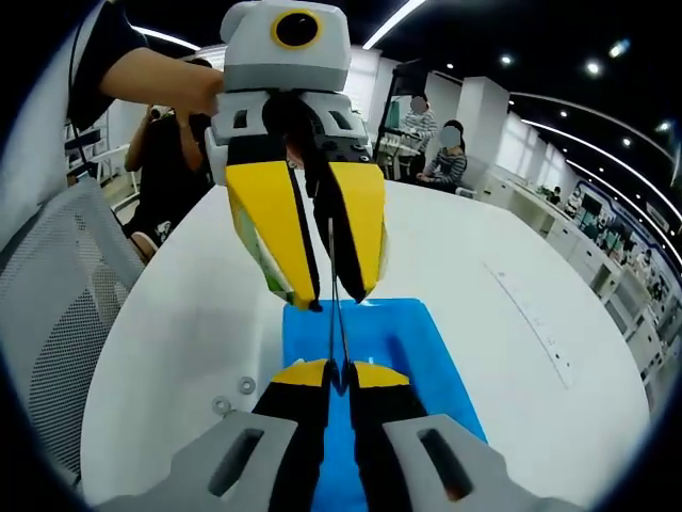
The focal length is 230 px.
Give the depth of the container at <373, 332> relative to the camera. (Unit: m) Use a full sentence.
The distance between the lens and the container at <373, 332> is 0.20 m.
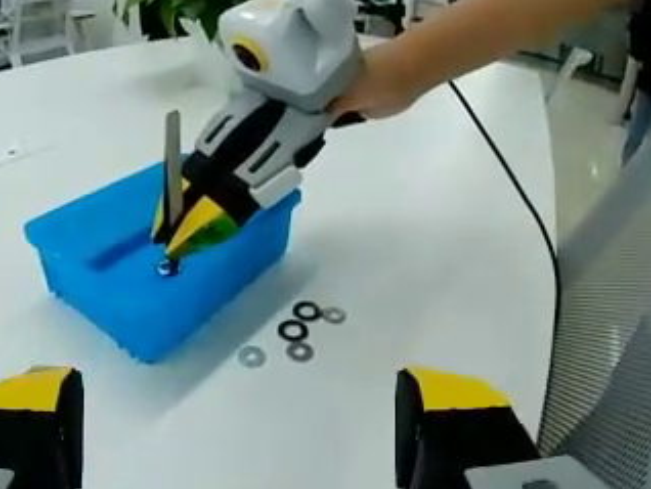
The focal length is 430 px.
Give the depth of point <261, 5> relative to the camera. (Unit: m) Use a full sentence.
The distance between the lens and point <261, 5> is 0.22 m.
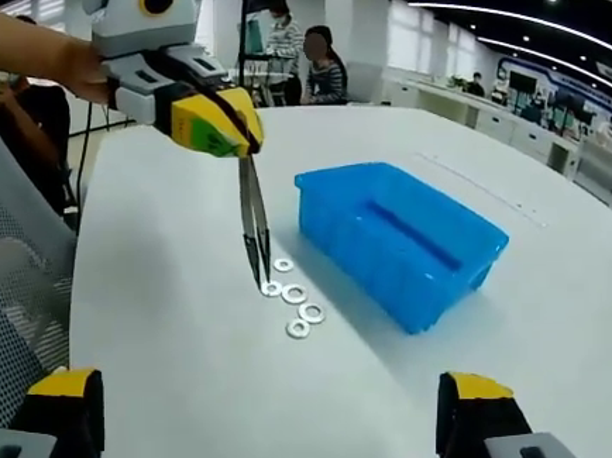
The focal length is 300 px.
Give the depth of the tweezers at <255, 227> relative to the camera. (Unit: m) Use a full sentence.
The distance between the lens and the tweezers at <255, 227> is 0.17 m.
